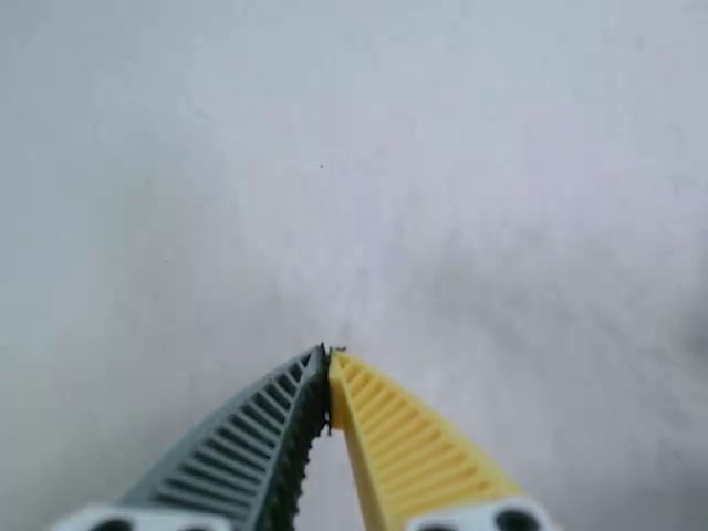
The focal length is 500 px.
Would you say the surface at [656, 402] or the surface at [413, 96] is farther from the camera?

The surface at [413, 96].

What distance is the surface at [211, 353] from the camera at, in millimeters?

Approximately 177 millimeters.

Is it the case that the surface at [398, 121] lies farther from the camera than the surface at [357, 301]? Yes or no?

Yes.

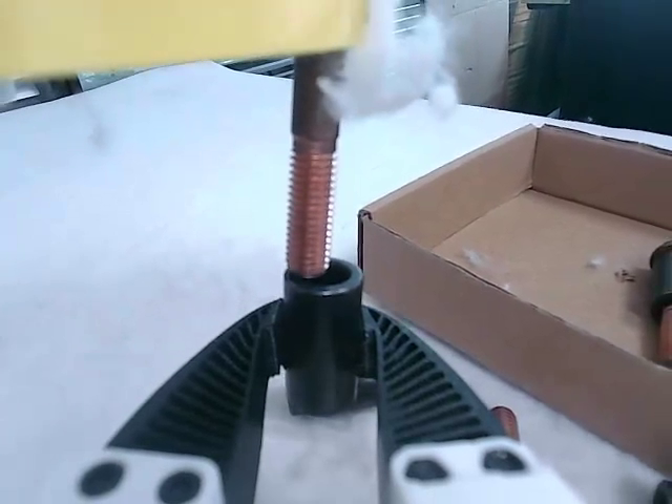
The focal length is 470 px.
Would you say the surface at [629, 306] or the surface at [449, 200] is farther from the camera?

The surface at [449, 200].

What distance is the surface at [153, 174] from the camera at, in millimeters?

Approximately 373 millimeters.

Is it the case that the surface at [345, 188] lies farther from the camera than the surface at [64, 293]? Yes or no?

Yes.

